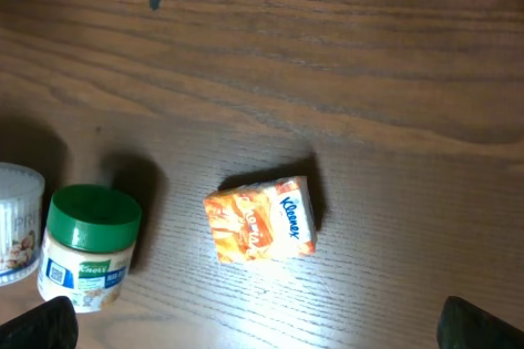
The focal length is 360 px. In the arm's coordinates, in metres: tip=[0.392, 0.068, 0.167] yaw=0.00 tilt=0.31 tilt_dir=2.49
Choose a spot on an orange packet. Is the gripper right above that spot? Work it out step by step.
Orange packet: pixel (259, 214)
Spot straight below the gripper: (312, 193)
Offset right in the picture ≈ -0.033 m
Offset up in the picture ≈ -0.013 m
Picture right, in the arm's axes = (cos(yaw), sin(yaw)) = (cos(0.00), sin(0.00)) = (1.000, 0.000)
Picture up, in the arm's axes = (-sin(yaw), cos(yaw)) = (0.000, 1.000)
Move = offset right × picture right + offset up × picture up = -0.033 × (1.000, 0.000) + (-0.013) × (0.000, 1.000) = (-0.033, -0.013) m
Goal = tip + move = (0.392, 0.068) + (-0.033, -0.013) = (0.359, 0.055) m
Distance to move = √((-0.033)² + (-0.013)²) = 0.035 m
Lined up (within 0.02 m)? 0.035 ≥ 0.02, so no
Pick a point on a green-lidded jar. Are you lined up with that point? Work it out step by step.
Green-lidded jar: pixel (94, 212)
Spot straight below the gripper: (312, 193)
Offset right in the picture ≈ -0.153 m
Offset up in the picture ≈ -0.017 m
Picture right, in the arm's axes = (cos(yaw), sin(yaw)) = (cos(0.00), sin(0.00)) = (1.000, 0.000)
Picture up, in the arm's axes = (-sin(yaw), cos(yaw)) = (0.000, 1.000)
Move = offset right × picture right + offset up × picture up = -0.153 × (1.000, 0.000) + (-0.017) × (0.000, 1.000) = (-0.153, -0.017) m
Goal = tip + move = (0.392, 0.068) + (-0.153, -0.017) = (0.239, 0.051) m
Distance to move = √((-0.153)² + (-0.017)²) = 0.154 m
Lined up (within 0.02 m)? 0.154 ≥ 0.02, so no
